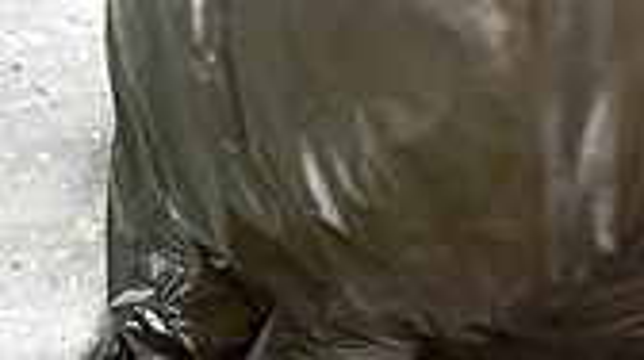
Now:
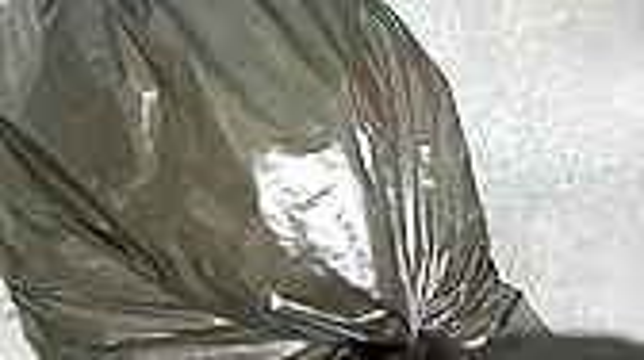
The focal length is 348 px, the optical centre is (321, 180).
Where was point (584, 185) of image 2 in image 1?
out of view
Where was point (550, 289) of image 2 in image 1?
out of view
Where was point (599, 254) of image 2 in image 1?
out of view
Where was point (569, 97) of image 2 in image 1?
out of view
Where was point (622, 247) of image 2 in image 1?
out of view
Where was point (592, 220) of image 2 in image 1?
out of view
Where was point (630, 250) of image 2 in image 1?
out of view
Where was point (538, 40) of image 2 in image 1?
out of view
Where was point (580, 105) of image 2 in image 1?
out of view
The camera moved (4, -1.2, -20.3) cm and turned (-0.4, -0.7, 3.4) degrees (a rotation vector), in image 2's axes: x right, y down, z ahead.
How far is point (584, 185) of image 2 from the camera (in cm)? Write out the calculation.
In image 1: out of view, so can't triangulate
Estimated depth ~ 67.3 cm
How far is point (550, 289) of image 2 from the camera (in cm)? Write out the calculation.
In image 1: out of view, so can't triangulate
Estimated depth ~ 61.8 cm
